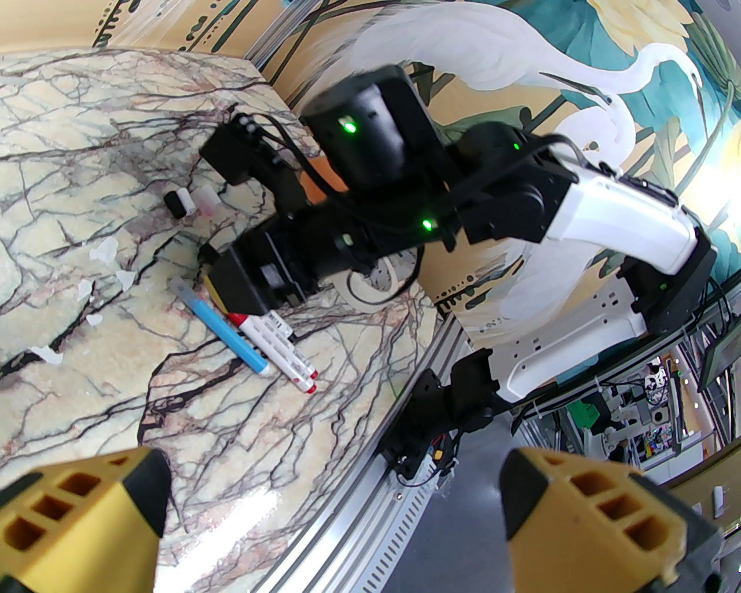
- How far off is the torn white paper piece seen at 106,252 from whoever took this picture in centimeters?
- 32.0cm
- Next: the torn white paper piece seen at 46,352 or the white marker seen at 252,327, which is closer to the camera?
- the torn white paper piece
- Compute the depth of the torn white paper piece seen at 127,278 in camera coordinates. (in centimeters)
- 32.5cm
